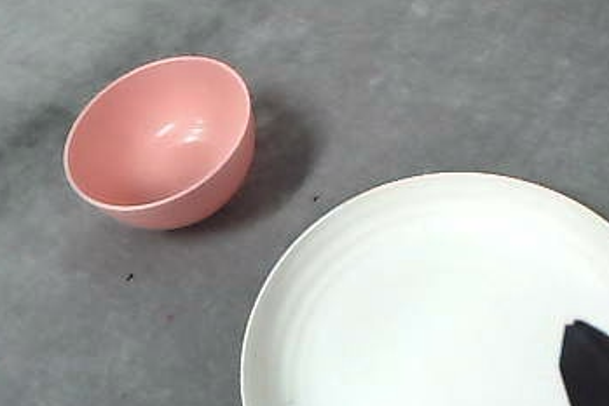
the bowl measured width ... 5in
